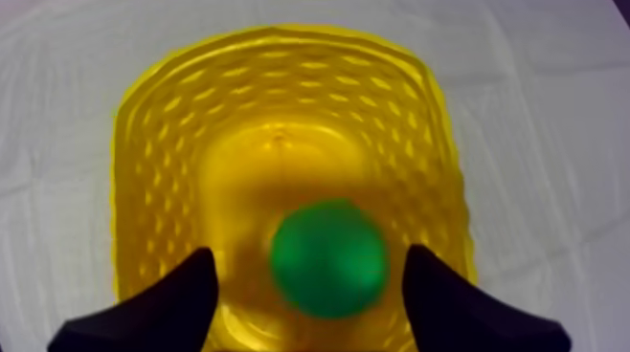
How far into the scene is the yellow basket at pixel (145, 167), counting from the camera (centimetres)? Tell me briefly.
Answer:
The camera is 20.3 centimeters from the yellow basket at pixel (145, 167).
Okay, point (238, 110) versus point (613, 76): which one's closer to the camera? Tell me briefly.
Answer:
It looks like point (238, 110) is nearer.
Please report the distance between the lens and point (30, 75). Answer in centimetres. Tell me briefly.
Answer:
Roughly 28.9 centimeters.
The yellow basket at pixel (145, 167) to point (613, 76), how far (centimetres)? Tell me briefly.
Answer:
About 48.9 centimeters apart.
